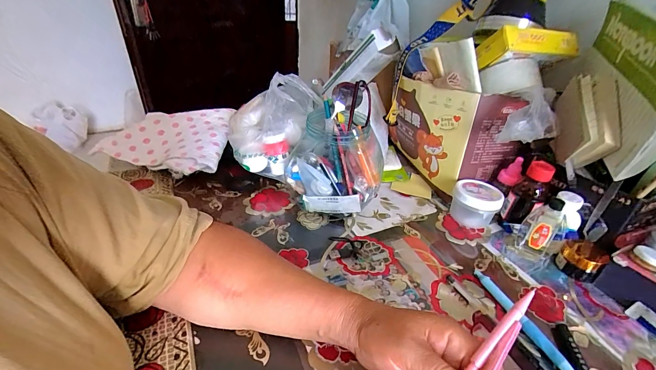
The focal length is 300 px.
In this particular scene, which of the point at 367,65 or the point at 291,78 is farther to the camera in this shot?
the point at 367,65

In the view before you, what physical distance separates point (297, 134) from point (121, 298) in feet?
1.09

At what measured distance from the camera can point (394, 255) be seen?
0.40m

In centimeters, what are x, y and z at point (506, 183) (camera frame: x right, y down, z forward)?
(26.2, -0.3, 44.4)

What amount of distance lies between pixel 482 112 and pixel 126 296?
1.513 feet

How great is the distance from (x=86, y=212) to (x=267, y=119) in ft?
0.93

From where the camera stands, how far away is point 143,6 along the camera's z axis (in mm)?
1356

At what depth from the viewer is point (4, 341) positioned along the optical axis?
6.10 inches

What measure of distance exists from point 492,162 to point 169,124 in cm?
55.0

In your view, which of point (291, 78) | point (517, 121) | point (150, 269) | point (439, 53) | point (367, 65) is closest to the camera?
point (150, 269)

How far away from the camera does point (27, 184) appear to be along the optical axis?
18.5 cm

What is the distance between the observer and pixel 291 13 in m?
2.15

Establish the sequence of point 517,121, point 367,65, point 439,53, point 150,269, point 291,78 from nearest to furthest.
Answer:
point 150,269 → point 517,121 → point 439,53 → point 291,78 → point 367,65

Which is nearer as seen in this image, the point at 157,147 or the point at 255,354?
the point at 255,354

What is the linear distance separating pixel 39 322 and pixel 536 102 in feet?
1.54

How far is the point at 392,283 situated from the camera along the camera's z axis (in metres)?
0.36

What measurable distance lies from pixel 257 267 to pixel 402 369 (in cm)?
15.1

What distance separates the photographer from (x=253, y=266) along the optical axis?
11.36 inches

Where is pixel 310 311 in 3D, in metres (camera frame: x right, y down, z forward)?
(-0.015, 0.109, 0.261)

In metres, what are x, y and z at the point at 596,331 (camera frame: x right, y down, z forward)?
(0.283, 0.154, 0.319)

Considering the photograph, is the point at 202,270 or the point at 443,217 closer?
the point at 202,270

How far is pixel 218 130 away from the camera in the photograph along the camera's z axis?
1.815ft

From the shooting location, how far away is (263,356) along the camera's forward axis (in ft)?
0.93
